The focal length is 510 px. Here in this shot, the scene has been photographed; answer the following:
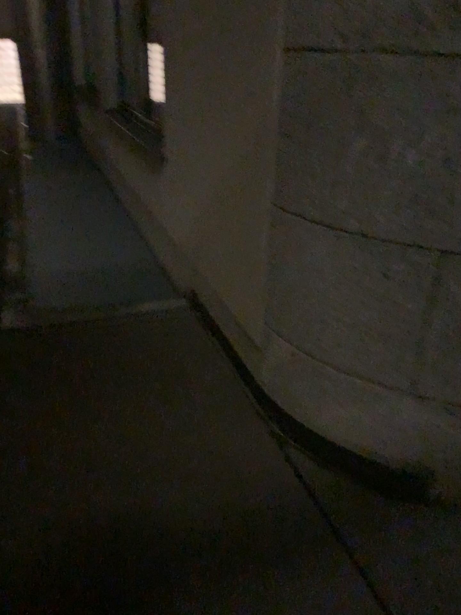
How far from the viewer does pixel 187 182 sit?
114 inches

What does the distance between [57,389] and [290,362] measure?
44.8 inches

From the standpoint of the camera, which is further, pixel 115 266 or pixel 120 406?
pixel 115 266

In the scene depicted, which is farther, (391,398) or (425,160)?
(391,398)

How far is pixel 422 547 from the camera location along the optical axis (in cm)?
168

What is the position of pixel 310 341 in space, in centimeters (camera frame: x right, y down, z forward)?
(30, 15, 189)

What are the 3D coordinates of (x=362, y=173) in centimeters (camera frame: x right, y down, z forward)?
(40, -38, 153)

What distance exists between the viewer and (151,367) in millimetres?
2586

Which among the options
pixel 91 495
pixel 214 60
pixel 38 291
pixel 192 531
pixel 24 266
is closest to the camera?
pixel 192 531

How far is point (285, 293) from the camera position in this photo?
6.34ft

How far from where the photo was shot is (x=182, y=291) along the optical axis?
3.31m

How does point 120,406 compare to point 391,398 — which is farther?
point 120,406

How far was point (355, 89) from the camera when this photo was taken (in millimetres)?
1469

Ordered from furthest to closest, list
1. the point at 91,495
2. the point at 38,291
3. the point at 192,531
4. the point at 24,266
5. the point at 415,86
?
the point at 24,266, the point at 38,291, the point at 91,495, the point at 192,531, the point at 415,86

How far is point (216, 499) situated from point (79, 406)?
816 millimetres

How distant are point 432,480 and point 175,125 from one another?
91.3 inches

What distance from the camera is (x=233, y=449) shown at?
208 cm

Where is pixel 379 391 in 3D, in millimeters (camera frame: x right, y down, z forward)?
(519, 314, 1770)

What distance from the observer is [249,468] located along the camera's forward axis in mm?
1983

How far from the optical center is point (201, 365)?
8.57 ft

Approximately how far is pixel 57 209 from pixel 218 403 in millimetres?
3326

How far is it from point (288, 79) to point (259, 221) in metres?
0.53

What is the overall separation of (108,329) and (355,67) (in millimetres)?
1973
